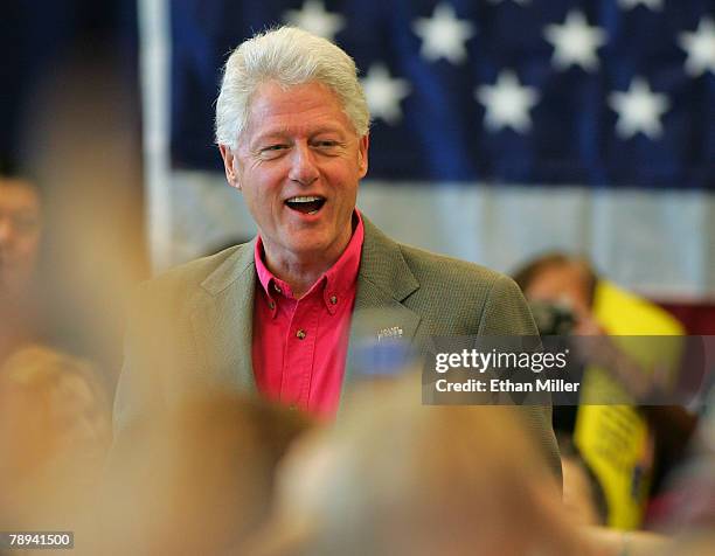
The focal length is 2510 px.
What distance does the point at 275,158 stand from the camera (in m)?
3.85

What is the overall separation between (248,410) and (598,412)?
464 cm

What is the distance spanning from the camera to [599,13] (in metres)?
8.10

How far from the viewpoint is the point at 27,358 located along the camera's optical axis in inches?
77.4

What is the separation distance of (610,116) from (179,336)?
16.9ft

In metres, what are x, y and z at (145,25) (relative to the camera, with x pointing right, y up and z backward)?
(-0.67, 0.80, -7.93)

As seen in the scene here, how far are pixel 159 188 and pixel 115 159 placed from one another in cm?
24

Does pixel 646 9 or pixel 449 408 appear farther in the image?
pixel 646 9

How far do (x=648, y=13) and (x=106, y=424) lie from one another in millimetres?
5859

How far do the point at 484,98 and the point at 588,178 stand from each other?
0.42 metres

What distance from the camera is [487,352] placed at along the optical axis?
3.51 meters

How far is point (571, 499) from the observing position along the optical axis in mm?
2545

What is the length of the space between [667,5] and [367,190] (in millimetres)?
1137

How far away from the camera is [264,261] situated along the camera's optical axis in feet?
13.0

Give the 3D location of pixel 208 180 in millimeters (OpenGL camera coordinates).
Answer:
(-473, 310, -7973)

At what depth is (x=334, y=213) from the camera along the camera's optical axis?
381 cm

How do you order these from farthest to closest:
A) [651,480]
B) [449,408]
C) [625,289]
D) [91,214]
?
[625,289], [651,480], [91,214], [449,408]

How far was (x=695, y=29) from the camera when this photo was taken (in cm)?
809

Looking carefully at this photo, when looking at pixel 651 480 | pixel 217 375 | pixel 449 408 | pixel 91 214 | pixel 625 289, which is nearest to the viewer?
pixel 449 408

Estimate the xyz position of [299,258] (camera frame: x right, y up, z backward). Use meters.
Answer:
(-0.09, 0.03, -3.85)

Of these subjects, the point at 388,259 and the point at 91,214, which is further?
the point at 388,259

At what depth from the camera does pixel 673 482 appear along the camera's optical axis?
5.95 feet
